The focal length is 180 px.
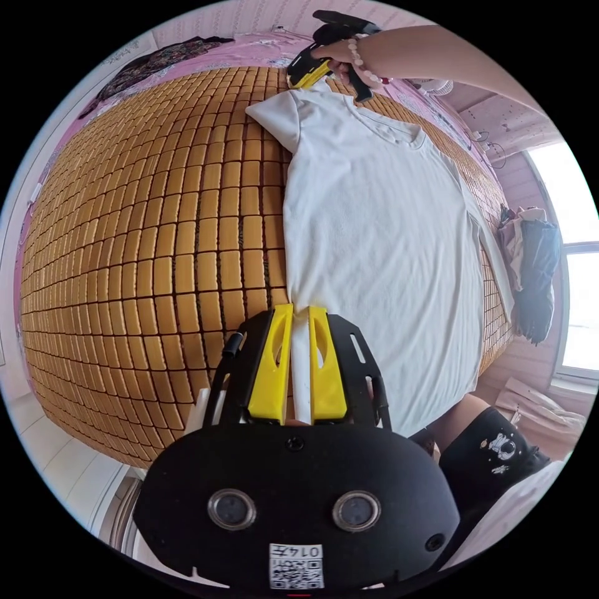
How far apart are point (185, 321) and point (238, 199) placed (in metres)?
0.159

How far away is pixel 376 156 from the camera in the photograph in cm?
23.8

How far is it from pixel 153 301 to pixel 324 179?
0.276 meters

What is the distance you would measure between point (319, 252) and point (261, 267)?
74 mm

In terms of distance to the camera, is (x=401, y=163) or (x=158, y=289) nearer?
(x=158, y=289)

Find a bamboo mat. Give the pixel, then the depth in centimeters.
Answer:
(156, 249), 16.3 centimeters

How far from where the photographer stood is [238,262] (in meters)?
0.187

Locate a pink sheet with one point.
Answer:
[249, 50]

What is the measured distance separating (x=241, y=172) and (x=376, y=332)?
11.36 inches

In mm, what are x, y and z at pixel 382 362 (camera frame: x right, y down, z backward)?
(122, 85, -239)

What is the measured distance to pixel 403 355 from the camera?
9.83 inches

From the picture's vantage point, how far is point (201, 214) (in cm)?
17.7

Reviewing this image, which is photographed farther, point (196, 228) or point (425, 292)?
point (425, 292)

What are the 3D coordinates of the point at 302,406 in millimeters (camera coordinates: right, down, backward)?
(1, 129, -203)

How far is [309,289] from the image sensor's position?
20.8cm

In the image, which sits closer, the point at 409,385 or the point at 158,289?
the point at 158,289

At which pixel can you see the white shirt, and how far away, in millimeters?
[380, 249], 236 millimeters

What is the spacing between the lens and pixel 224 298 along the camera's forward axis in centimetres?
18.5

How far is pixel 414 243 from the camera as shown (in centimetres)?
25.6

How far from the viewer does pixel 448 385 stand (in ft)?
0.969
